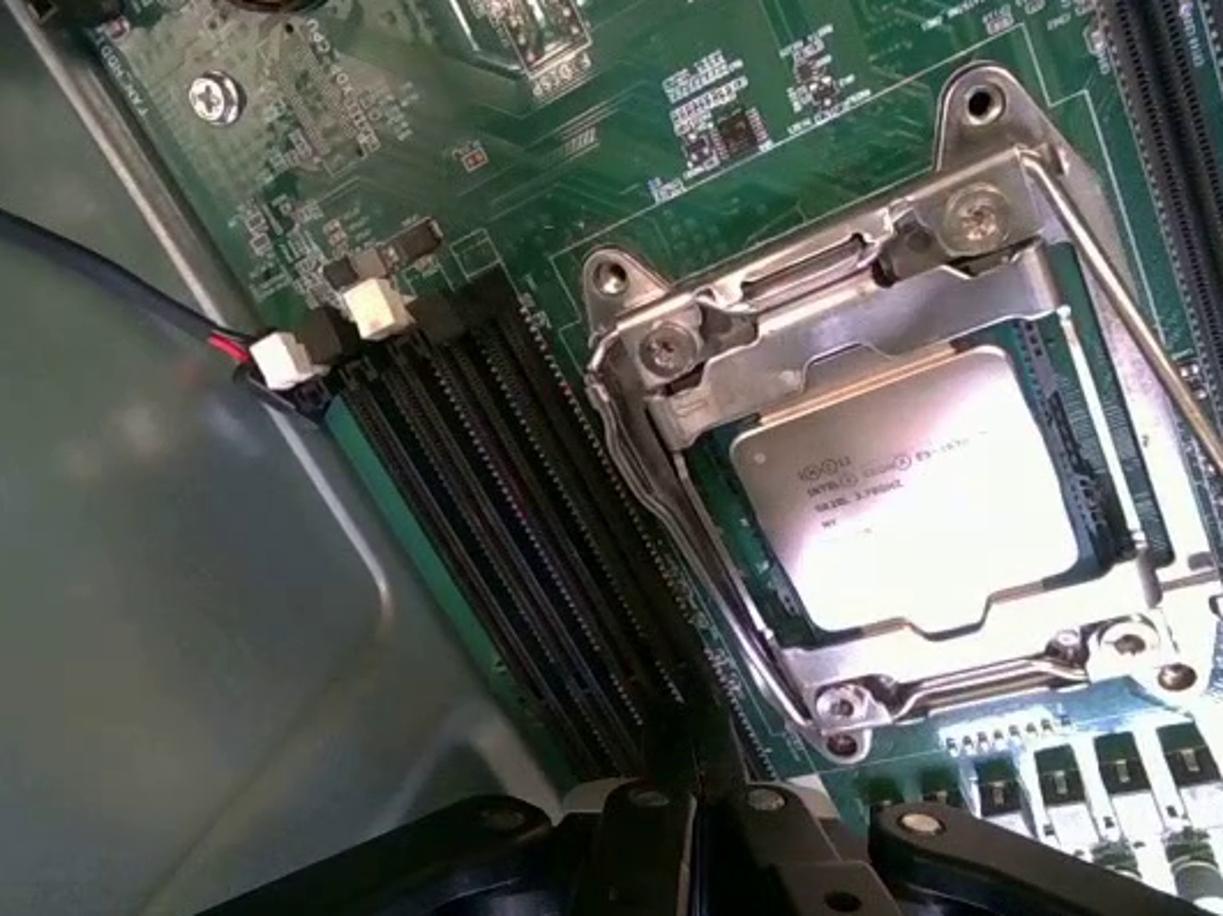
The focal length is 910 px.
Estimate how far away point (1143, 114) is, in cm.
11.2
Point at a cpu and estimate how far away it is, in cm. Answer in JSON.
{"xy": [933, 485], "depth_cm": 13.4}
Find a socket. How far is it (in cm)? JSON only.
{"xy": [677, 349], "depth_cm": 13.8}
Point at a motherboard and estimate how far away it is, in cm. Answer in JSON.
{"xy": [342, 130], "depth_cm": 14.3}
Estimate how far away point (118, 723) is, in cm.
11.9
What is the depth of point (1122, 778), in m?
0.16
